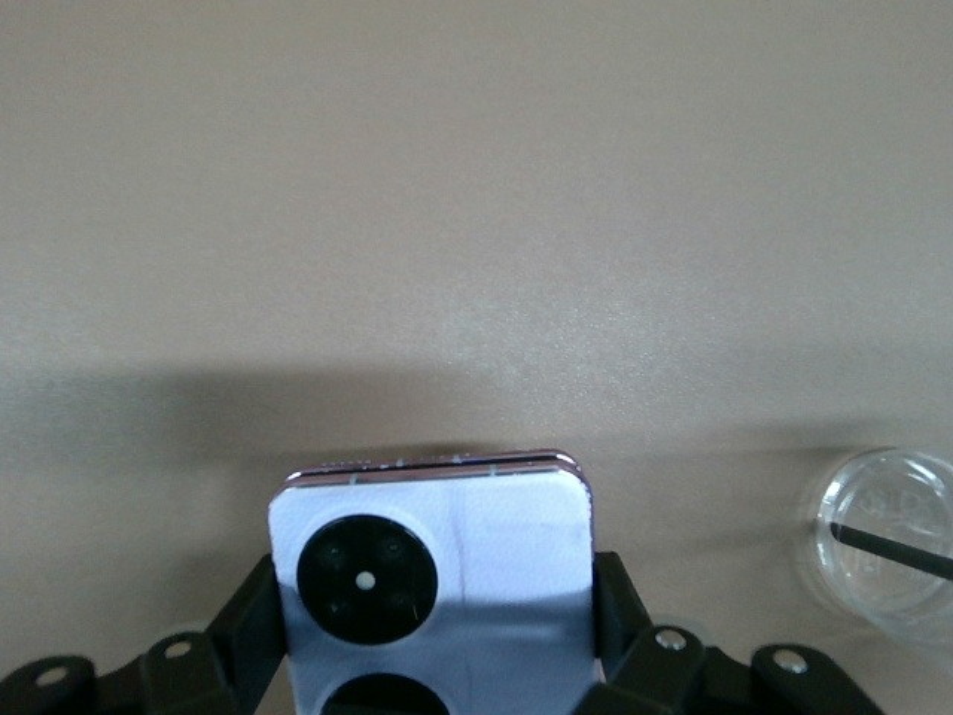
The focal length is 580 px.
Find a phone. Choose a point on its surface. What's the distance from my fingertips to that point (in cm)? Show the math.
Where the fingertips would meet: at (441, 569), depth: about 16.4 cm
Phone: at (435, 577), depth: about 12.8 cm
Ahead = object depth - fingertip depth = 12.8 - 16.4 = -3.6 cm
Right of the fingertips: about 0.1 cm
Down from the fingertips: about -1.1 cm
Straight-line distance = sqrt(ahead^2 + right^2 + down^2) = sqrt((-3.6)^2 + 0.1^2 + (-1.1)^2) = 3.8 cm
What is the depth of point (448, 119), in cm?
19.3
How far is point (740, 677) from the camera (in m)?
0.10
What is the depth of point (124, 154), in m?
0.18
